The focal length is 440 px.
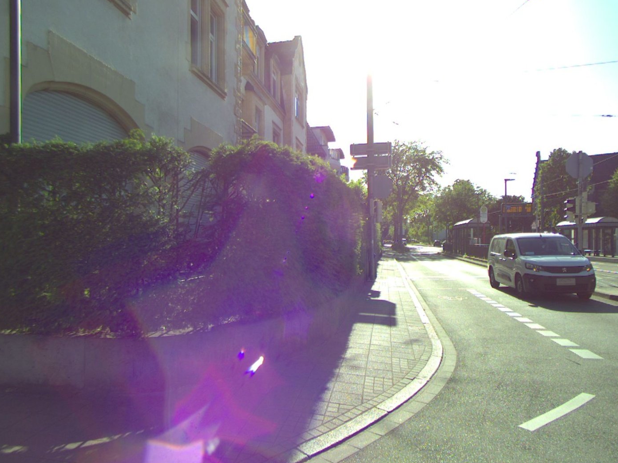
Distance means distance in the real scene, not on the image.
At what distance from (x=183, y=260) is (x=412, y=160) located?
65243 mm

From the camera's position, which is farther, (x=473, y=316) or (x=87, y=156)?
(x=473, y=316)

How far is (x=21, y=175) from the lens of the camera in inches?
169

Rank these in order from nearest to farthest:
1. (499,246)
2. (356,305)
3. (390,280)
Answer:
(356,305) → (499,246) → (390,280)

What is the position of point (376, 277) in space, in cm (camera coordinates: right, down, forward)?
(270, 179, 1785)

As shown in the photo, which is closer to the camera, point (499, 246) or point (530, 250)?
point (530, 250)

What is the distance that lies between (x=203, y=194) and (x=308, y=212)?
1.65 meters

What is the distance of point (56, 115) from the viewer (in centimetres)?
572

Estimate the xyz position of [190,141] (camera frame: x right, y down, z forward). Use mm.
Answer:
(-2537, -1858, 9328)

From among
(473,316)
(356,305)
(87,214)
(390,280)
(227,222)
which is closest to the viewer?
(87,214)

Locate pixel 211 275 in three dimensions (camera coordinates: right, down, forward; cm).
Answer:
(-103, 45, 462)

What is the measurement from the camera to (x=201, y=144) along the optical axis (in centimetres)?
994

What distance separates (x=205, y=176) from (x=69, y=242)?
1443mm

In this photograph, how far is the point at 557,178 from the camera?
69675mm

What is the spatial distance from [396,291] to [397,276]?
6.22m

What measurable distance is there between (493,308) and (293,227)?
23.0 feet

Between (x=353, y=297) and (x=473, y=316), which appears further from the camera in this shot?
(x=353, y=297)

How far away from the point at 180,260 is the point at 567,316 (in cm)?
809

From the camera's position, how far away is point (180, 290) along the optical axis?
4.32 m

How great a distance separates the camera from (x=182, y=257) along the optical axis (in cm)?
425

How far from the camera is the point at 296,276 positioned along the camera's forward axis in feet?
17.8

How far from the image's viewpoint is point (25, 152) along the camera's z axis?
4.30 metres

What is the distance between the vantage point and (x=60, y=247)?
4.10 m
